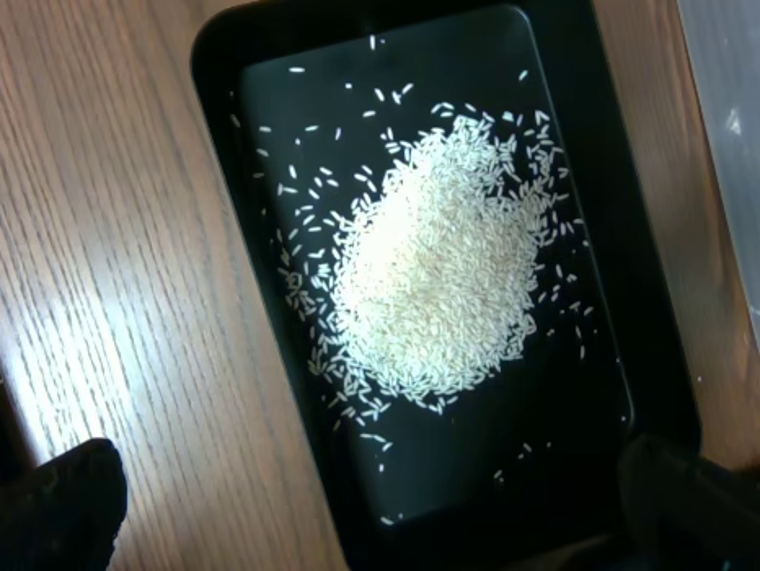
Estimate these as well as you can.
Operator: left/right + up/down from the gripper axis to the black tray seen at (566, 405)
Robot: right by 4.3 inches; down by 4.7 inches
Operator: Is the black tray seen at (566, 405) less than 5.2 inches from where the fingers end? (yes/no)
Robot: no
